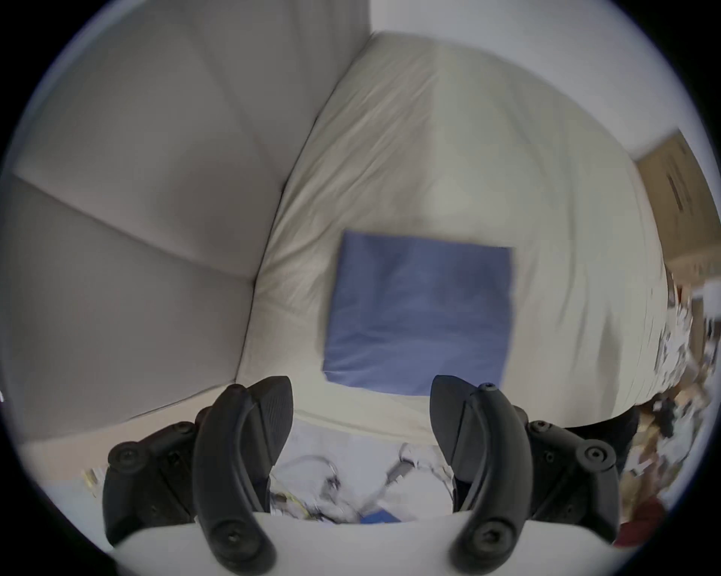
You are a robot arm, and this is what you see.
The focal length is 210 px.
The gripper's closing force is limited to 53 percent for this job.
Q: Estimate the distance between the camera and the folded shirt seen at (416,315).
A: 28.3 centimeters
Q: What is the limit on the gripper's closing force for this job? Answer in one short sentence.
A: The gripper's closing force is limited to 53 percent.
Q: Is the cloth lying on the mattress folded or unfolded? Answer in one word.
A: Folded
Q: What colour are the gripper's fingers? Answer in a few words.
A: Black or dark grey
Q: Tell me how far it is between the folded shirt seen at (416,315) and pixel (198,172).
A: 31.3 centimeters
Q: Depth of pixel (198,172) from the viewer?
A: 15.5 centimeters
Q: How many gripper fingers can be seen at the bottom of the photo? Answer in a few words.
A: Two fingers
